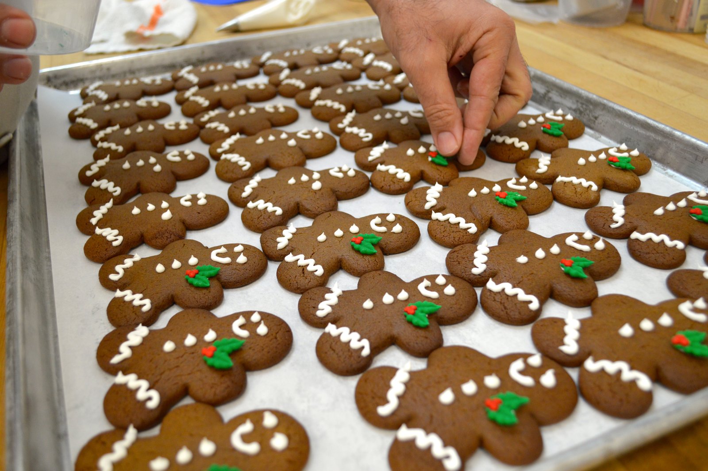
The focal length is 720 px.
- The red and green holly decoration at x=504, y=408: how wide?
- 2.1 centimetres
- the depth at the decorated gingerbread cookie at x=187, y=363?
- 37.0 centimetres
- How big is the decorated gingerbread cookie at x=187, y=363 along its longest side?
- 9.9 centimetres
